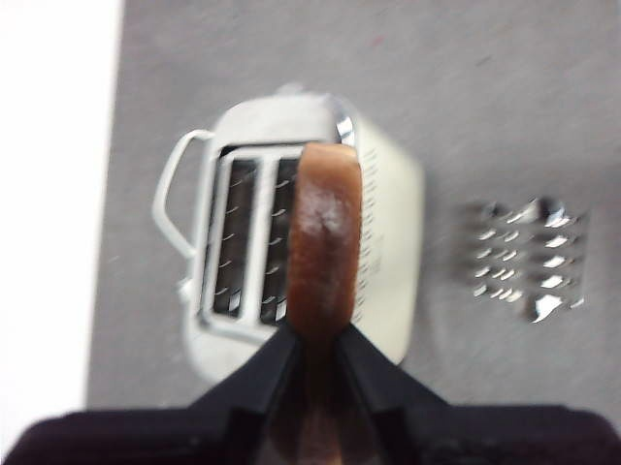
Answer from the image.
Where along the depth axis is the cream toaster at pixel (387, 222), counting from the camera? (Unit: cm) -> 38.1 cm
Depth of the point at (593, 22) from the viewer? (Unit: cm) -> 41.5 cm
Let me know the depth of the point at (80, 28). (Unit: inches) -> 29.1 in
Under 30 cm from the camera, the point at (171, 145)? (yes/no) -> No
